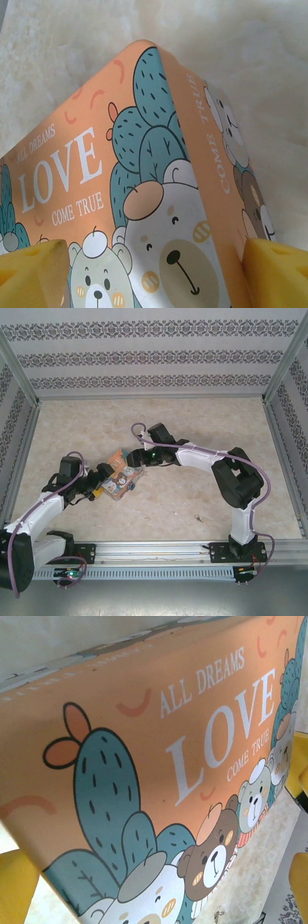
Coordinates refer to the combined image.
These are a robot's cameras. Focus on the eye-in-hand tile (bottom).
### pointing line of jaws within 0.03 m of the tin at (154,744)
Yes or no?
No

